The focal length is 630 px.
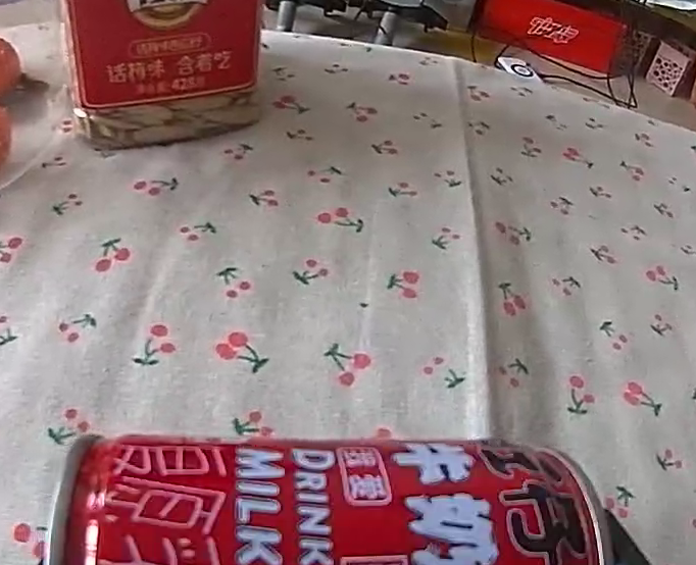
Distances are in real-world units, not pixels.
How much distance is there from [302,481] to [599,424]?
0.158 m

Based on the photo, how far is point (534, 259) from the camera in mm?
262

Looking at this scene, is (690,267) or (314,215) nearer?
(314,215)

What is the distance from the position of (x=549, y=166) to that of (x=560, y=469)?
23.6 cm

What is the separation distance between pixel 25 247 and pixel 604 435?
230 millimetres

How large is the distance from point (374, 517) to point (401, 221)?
0.181 metres

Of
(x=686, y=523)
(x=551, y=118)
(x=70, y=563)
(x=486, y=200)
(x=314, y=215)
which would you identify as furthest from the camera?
(x=551, y=118)

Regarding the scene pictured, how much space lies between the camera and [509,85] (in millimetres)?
354

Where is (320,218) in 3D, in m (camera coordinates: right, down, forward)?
(-0.011, -0.026, 0.253)

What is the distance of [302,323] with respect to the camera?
0.217 meters

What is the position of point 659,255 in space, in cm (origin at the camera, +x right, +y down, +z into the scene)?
(15.2, -1.6, 28.1)

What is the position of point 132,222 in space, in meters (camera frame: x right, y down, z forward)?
(-0.085, -0.025, 0.238)

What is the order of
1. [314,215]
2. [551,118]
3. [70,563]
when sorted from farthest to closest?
[551,118]
[314,215]
[70,563]

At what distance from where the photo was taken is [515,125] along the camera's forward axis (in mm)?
327

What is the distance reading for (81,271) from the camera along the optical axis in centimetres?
21.9

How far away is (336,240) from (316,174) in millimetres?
40

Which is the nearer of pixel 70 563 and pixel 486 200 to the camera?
pixel 70 563

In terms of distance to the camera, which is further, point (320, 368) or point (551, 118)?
point (551, 118)

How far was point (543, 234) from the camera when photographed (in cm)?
27.4

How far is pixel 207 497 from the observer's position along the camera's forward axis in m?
0.086

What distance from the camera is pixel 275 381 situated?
20.1 centimetres

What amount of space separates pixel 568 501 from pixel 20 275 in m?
0.202

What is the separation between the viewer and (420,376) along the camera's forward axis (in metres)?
0.209
